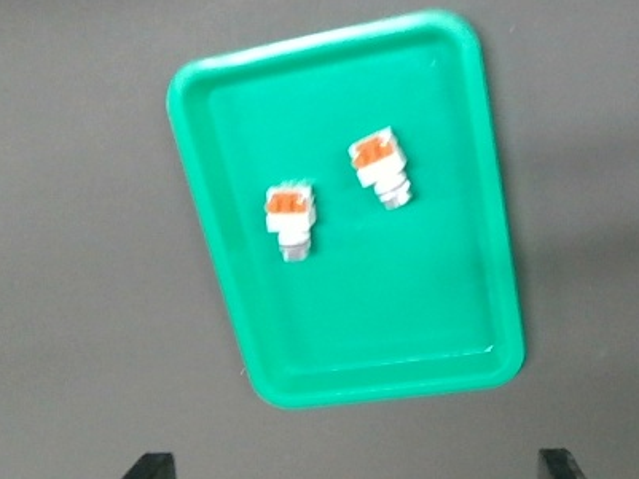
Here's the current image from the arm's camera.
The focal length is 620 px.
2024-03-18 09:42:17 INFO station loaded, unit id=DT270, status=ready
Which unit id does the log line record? DT270
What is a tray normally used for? Holding or carrying items
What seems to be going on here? A gripper seems to be positioned over a workspace to pick up or place small parts.
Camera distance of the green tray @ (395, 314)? Roughly 58.3cm from the viewpoint.
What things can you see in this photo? A green tray holding two small white and orange pieces sits on a grey surface, with two dark tips at the bottom edge.
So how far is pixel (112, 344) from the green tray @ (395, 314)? My estimate is 30.2cm.
